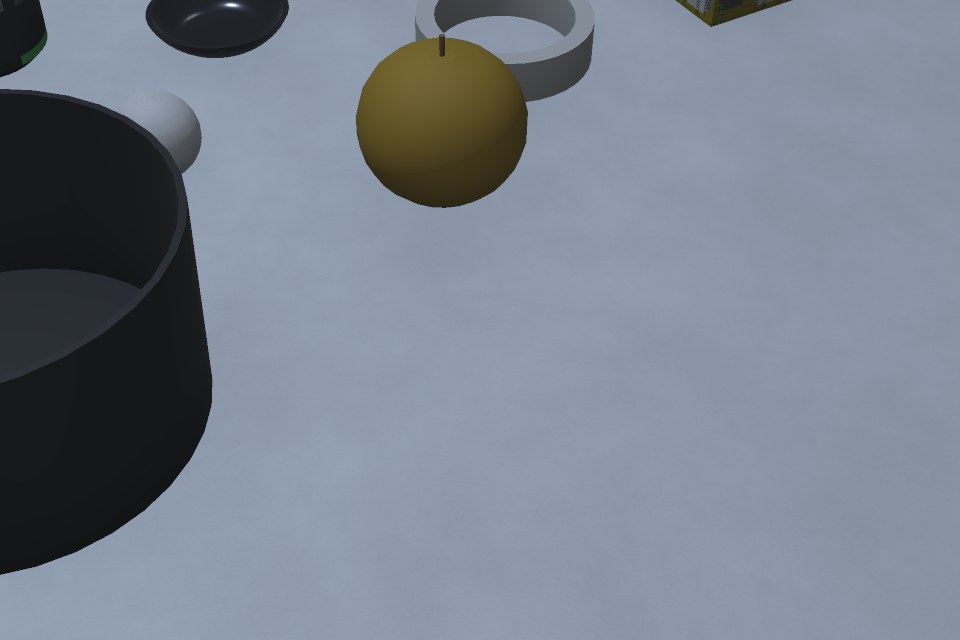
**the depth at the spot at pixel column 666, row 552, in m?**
0.485 m, roughly.

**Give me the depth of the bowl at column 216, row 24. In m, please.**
I'd say 0.731 m.

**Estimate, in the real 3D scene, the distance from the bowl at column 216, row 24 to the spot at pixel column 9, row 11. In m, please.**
About 0.111 m, straight-line.

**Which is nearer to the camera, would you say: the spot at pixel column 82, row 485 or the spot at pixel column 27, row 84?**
It looks like the spot at pixel column 82, row 485 is nearer.

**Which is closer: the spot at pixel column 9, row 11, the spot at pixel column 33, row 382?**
It's the spot at pixel column 33, row 382.

